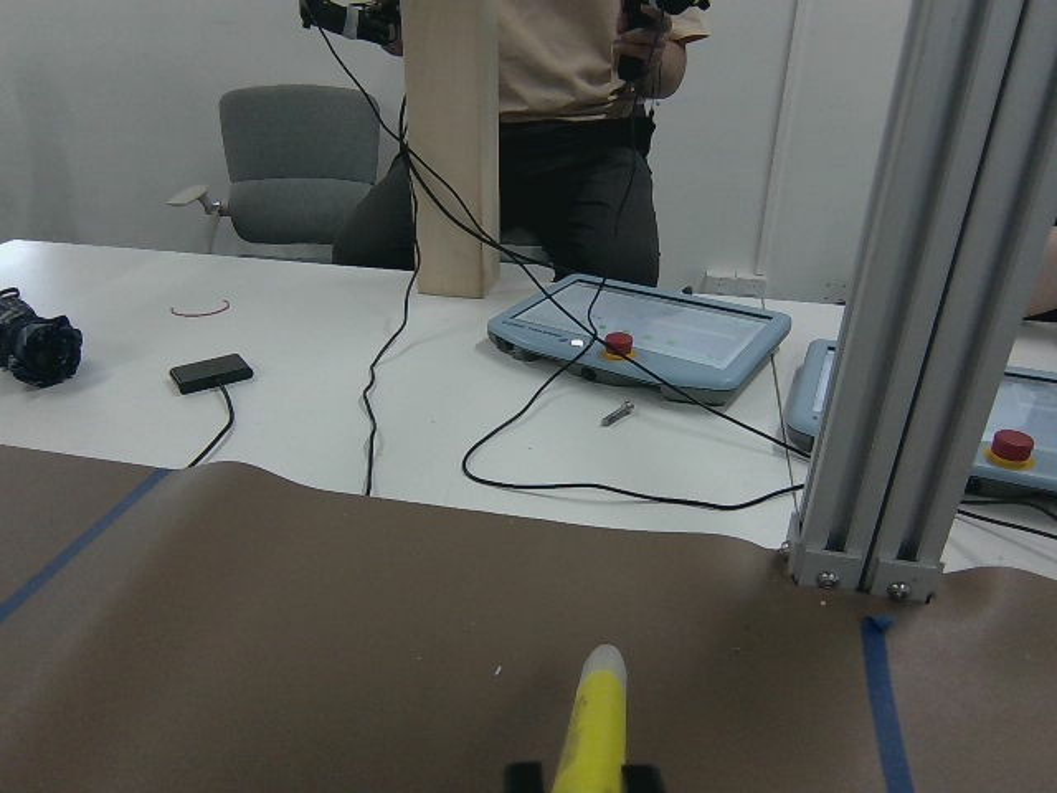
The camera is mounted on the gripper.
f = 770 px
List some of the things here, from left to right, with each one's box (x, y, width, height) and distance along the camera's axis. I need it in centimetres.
- black cable bundle: [0, 287, 83, 100]; 77.9 cm
- gray office chair: [168, 86, 212, 160]; 214.3 cm
- white power strip: [700, 269, 66, 28]; 229.3 cm

